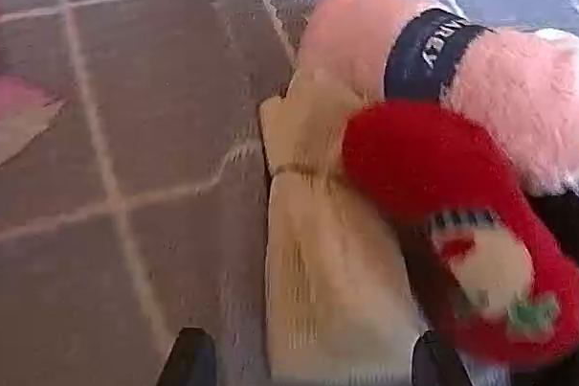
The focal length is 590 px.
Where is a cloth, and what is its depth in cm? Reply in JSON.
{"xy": [341, 314], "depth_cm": 15.5}
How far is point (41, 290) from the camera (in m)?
0.163
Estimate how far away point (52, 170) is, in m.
0.186
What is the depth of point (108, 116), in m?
0.204
